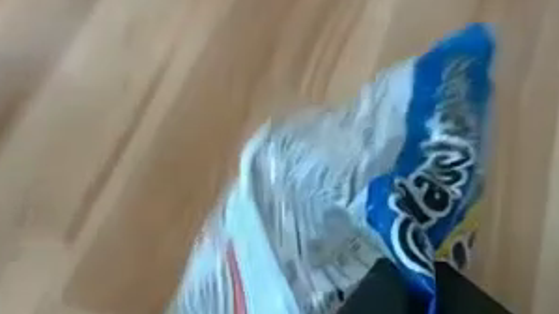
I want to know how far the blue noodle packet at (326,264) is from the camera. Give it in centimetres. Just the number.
11.6
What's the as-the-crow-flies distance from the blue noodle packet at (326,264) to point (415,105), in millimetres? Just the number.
41
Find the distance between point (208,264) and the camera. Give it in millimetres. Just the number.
141
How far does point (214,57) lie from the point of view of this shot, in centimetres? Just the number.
28.1
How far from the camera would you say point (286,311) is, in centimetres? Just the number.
11.6
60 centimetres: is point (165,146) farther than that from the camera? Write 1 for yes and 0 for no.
0
